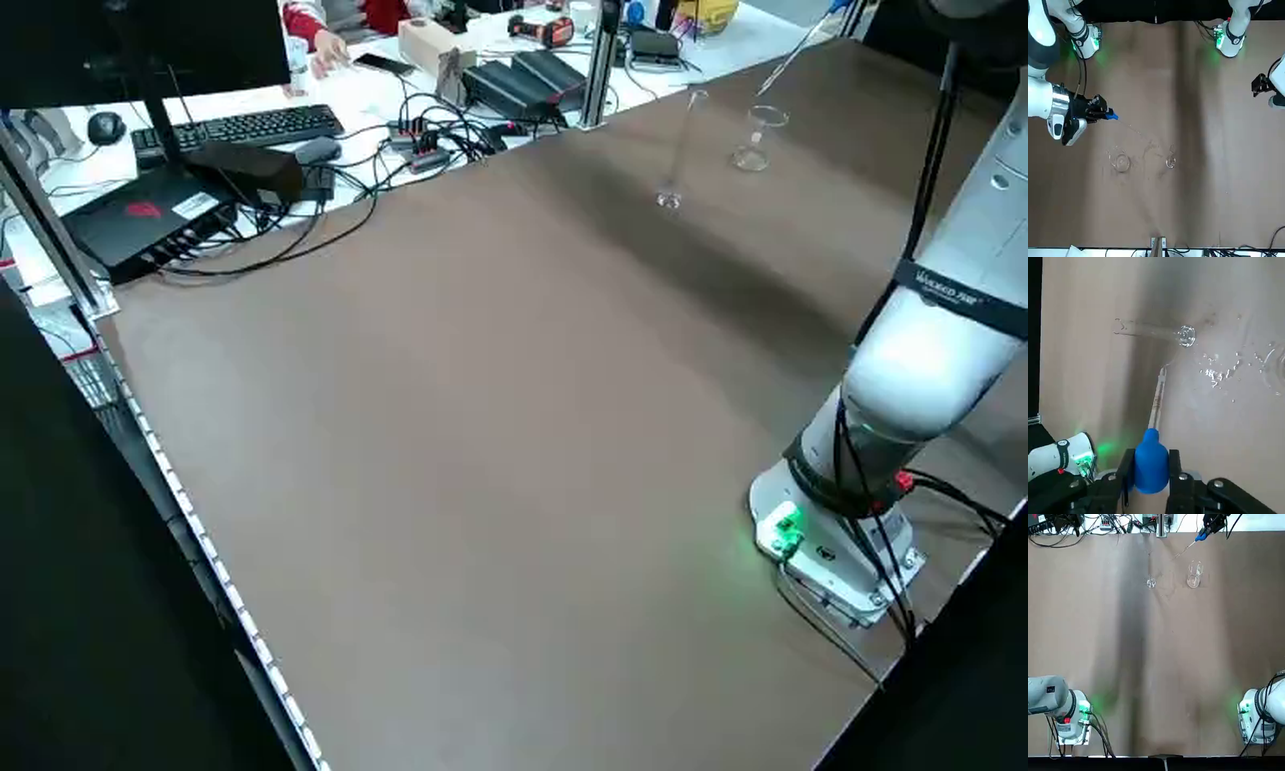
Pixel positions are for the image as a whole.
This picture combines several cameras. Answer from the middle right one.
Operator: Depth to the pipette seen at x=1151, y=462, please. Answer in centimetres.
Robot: It's 13.2 centimetres away.
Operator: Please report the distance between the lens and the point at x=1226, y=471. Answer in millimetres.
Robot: 538 millimetres from the camera.
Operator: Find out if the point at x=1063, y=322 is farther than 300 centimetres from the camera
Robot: Nope.
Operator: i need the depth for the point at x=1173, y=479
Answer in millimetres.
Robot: 106 millimetres or so.
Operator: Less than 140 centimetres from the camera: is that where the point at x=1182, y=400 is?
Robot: Yep.
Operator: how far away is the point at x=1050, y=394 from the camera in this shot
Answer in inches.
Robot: I'd say 52.5 inches.
